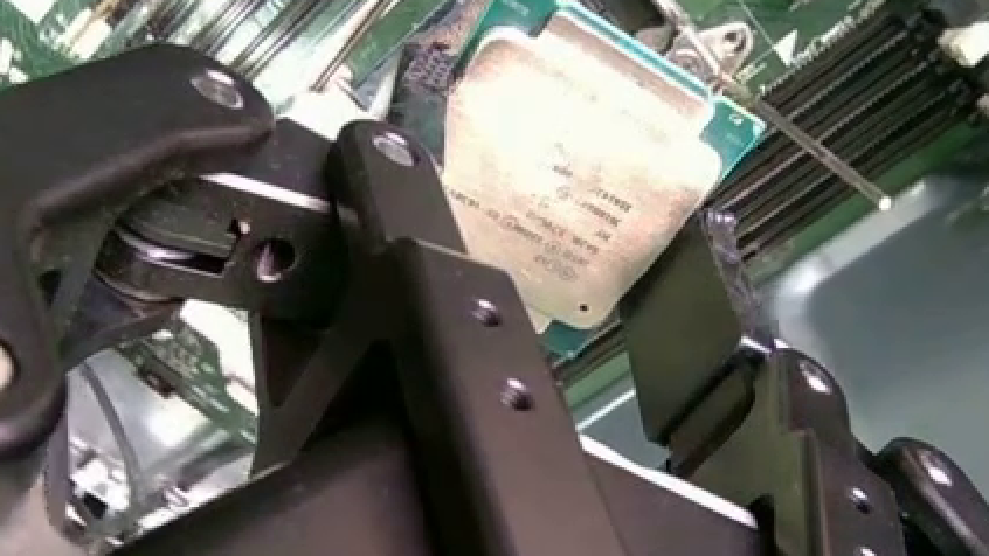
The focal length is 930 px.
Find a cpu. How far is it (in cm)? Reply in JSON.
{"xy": [578, 174], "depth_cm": 14.7}
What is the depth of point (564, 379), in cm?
28.0
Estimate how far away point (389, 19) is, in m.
0.22
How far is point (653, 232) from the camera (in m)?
0.15
